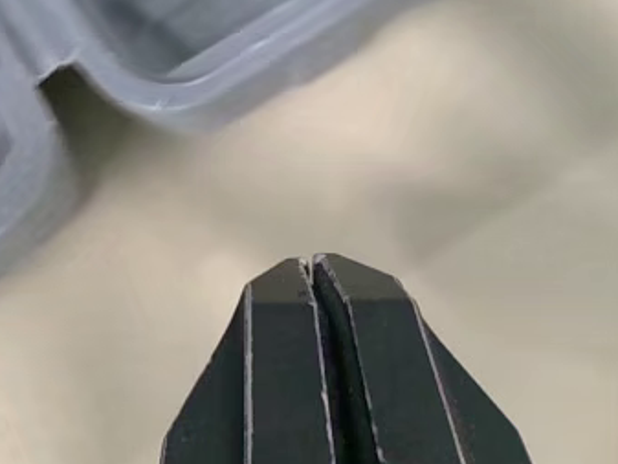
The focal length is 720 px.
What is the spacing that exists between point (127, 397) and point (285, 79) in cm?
5.8

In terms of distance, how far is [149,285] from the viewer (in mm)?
120

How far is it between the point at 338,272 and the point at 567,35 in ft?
0.226

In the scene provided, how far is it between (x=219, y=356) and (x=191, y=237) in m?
0.053

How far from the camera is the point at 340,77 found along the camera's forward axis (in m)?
0.125

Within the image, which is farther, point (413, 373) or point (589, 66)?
point (589, 66)

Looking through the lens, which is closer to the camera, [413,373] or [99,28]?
[413,373]

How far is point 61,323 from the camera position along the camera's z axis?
120 mm

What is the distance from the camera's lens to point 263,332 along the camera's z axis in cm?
7.1

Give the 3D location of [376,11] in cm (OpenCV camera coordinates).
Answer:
(1.0, -3.4, 11.3)

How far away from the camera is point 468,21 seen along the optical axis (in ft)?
0.413

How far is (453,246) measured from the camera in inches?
4.87

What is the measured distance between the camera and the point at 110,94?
10.4 centimetres

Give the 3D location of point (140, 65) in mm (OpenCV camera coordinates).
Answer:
(-27, -27, 114)

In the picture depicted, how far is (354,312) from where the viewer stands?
74mm

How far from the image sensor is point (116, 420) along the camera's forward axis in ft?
0.381

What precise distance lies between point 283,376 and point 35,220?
56 millimetres

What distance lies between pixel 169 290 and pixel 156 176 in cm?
1.9

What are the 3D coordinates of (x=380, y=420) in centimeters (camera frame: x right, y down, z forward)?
(0.6, 1.6, 6.2)
